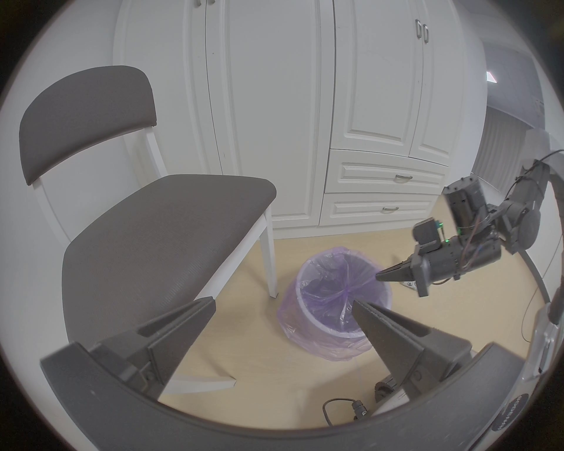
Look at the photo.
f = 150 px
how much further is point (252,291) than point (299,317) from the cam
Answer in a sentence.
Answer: Depth difference is 26 centimeters.
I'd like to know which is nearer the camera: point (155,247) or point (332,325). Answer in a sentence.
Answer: I'd say point (155,247).
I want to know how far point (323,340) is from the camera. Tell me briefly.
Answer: About 26 centimeters from the camera.
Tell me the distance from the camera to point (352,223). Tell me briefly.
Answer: Around 75 centimeters.
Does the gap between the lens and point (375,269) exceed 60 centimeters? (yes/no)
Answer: no
